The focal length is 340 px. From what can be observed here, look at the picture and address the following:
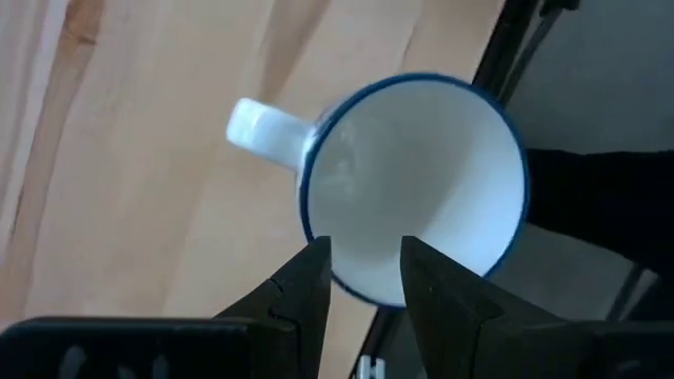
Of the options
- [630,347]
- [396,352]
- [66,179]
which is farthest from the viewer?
[396,352]

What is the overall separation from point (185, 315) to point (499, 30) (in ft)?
0.897

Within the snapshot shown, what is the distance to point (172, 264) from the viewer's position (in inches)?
8.19

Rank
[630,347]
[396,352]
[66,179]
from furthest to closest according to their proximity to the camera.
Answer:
1. [396,352]
2. [66,179]
3. [630,347]

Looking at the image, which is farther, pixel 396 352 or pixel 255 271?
pixel 396 352

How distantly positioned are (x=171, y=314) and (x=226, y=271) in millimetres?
45

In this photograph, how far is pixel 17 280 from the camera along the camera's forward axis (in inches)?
7.55

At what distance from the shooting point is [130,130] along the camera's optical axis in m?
0.188

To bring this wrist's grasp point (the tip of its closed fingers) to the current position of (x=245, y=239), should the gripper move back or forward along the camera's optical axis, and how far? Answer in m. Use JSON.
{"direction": "forward", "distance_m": 0.105}

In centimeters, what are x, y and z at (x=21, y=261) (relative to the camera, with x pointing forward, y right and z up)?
(19.0, -17.9, -3.9)

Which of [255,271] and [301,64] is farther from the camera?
[255,271]

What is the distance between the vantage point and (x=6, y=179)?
0.592 feet

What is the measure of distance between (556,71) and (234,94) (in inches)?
30.59

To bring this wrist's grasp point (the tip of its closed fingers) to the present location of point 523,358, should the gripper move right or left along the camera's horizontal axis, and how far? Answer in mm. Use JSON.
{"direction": "right", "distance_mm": 17}

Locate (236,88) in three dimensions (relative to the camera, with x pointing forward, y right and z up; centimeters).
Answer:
(19.5, -5.9, 5.9)

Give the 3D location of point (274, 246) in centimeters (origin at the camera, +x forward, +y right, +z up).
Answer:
(21.9, -4.2, -3.5)

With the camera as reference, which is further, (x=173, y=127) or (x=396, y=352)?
(x=396, y=352)

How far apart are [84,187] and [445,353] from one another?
0.205m

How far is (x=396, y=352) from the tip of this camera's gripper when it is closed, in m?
0.181

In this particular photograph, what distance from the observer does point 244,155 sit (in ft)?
0.667

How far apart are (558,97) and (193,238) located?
811 millimetres

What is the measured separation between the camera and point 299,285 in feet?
0.232

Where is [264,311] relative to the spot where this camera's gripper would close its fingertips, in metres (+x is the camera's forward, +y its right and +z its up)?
(-0.049, -0.023, -0.002)

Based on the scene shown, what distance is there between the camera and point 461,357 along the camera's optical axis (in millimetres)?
67

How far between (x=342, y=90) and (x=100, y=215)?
15.9 cm

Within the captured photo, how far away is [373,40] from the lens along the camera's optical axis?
205 millimetres

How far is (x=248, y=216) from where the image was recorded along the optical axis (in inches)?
8.34
